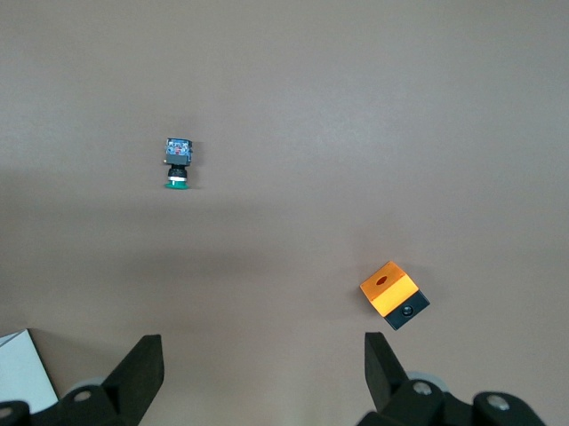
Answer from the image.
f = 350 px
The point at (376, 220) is 0.000 meters above the table.
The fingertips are 0.423 meters off the table.
